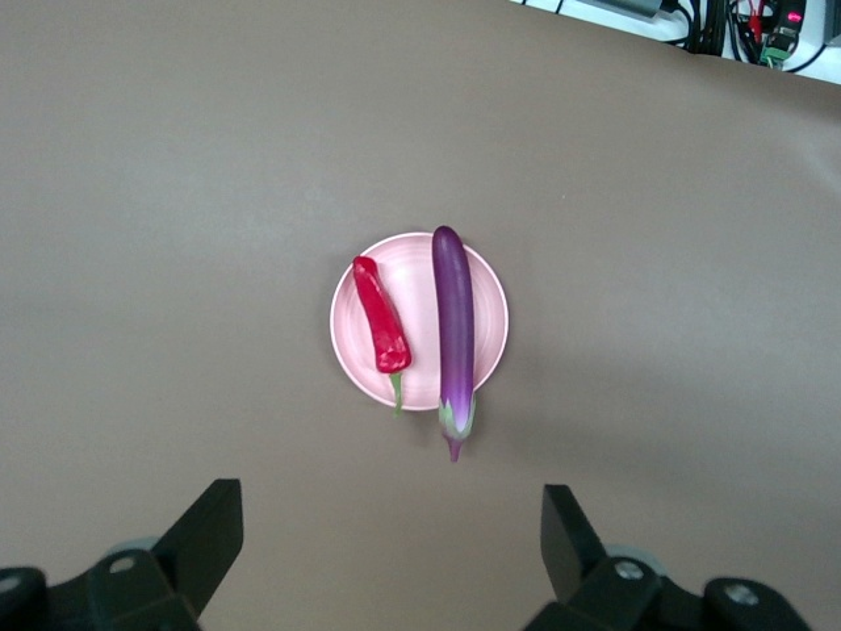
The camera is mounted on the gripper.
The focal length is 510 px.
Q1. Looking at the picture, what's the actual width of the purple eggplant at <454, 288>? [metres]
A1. approximately 0.035 m

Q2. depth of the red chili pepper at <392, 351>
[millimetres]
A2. approximately 554 mm

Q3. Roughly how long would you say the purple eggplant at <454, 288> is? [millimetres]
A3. approximately 233 mm

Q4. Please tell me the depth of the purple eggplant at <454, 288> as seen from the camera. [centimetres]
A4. approximately 53.7 cm

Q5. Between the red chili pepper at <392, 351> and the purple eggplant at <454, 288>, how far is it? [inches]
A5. approximately 3.8 in

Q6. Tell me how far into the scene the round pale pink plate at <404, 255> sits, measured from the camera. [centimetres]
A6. approximately 58.4 cm

